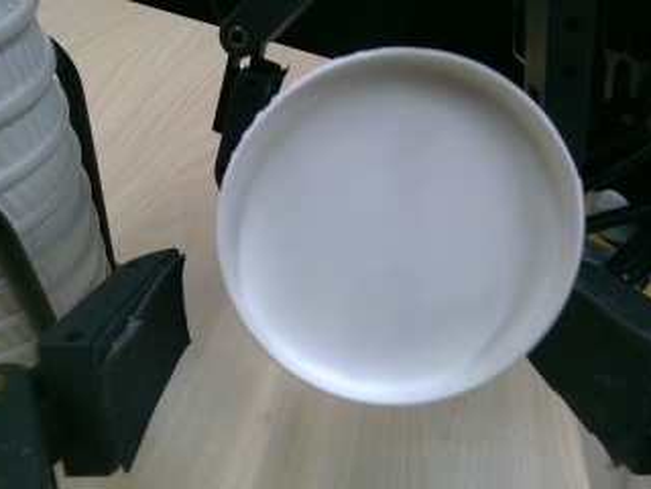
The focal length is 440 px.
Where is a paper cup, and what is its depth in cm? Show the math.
Position in the image: (399, 229)
Opposite edges: (218, 227), (582, 227)
Apparent size = 582 - 218 = 364 px
True size ≈ 5.6 cm
Distance from the camera = focal length × true size / apparent size = 440 × 5.6 / 364 = 6.8 cm
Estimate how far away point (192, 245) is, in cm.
25.6
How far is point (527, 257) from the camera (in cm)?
7.2
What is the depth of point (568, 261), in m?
0.068
